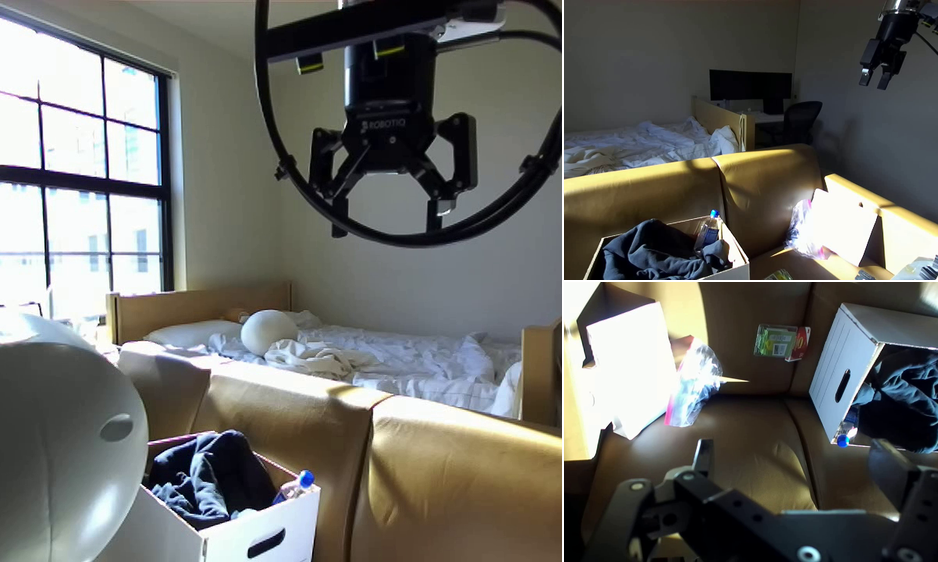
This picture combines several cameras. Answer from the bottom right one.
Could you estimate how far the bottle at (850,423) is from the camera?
88.4 cm

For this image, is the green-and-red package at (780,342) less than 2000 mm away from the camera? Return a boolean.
true

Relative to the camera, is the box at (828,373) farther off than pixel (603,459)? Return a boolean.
true

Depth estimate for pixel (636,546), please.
8.0 cm

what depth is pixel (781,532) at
7.7 cm

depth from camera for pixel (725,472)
75.9 cm

